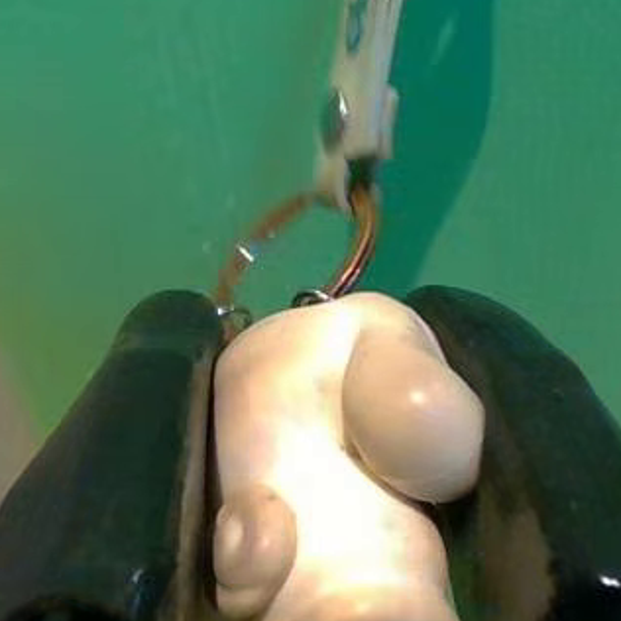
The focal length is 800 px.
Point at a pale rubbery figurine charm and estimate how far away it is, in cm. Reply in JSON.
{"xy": [348, 425], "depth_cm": 7.4}
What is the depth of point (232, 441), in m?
0.08
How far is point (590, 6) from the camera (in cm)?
13.6
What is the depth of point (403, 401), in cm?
6.9
